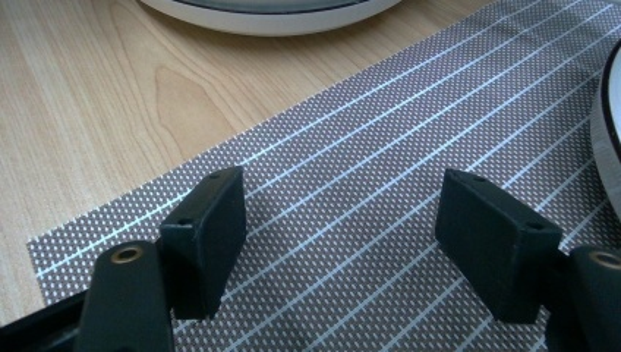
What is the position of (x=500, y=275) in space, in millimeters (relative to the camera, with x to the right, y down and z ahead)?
(41, 21, 68)

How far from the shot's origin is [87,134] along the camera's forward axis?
12.4cm

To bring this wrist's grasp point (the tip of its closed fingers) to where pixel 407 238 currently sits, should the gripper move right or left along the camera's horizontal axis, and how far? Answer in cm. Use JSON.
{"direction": "right", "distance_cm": 2.4}

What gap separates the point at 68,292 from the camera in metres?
0.095

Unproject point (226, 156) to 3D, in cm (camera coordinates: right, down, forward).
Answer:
(-3.1, -0.8, 12.1)

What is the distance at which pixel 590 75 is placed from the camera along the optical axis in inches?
5.91

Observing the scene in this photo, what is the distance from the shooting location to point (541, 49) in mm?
159

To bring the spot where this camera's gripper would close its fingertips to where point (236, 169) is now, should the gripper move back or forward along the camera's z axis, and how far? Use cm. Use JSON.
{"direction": "back", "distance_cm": 2.3}

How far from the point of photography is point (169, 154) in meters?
0.120

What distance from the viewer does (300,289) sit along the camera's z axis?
0.097 meters

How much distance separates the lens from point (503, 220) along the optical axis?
0.067m

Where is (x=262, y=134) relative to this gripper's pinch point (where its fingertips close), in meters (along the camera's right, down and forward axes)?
(-0.027, -0.025, 0.014)

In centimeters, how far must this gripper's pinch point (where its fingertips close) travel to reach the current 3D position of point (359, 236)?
1.5

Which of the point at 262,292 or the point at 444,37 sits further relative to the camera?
the point at 444,37

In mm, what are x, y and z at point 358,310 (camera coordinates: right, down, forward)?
(15, 40, 95)

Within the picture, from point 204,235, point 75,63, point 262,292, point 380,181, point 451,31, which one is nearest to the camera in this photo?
point 204,235

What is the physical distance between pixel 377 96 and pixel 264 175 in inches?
2.42

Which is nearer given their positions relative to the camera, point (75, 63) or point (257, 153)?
point (257, 153)

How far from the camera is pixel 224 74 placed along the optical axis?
0.143 metres

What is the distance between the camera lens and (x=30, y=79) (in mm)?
137

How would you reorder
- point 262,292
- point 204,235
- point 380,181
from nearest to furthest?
1. point 204,235
2. point 262,292
3. point 380,181

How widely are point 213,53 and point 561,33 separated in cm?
17.9

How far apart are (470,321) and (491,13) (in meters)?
0.161

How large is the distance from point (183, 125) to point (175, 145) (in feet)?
0.034

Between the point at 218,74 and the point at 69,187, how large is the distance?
2.89 inches

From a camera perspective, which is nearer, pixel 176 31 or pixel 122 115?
pixel 122 115

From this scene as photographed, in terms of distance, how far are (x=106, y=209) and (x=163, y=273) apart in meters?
0.066
